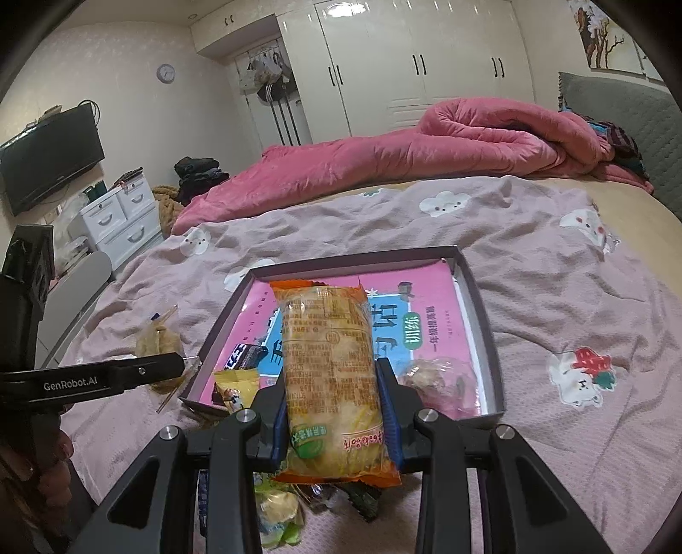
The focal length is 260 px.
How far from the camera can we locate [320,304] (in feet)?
0.37

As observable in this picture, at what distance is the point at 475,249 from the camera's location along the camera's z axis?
12.70 inches

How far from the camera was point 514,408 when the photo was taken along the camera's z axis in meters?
0.17

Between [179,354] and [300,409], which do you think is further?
[179,354]

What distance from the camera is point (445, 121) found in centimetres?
71.3

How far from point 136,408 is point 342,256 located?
0.35 meters

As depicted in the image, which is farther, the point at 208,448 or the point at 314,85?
the point at 314,85

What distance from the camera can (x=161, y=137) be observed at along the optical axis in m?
1.55

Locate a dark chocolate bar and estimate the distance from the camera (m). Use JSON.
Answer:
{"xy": [243, 358], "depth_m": 0.263}

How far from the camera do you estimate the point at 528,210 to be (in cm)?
36.2

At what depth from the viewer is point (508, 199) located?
1.281 feet

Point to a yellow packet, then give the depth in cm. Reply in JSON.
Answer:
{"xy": [235, 388], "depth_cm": 18.6}

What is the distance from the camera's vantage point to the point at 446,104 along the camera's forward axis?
0.72 metres

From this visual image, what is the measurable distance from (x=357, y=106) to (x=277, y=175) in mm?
1938

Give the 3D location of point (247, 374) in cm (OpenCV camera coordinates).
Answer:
(-7.5, 6.4, 20.4)

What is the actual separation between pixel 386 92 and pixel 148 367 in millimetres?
2645

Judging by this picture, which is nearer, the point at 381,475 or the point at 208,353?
the point at 381,475

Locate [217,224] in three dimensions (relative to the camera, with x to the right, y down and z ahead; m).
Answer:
(-0.287, -0.176, 0.559)

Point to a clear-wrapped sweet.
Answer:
[439,375]

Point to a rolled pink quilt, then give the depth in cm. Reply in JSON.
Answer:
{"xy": [426, 158], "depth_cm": 61.1}

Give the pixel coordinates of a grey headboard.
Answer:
[618, 111]

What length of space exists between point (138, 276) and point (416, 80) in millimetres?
2569
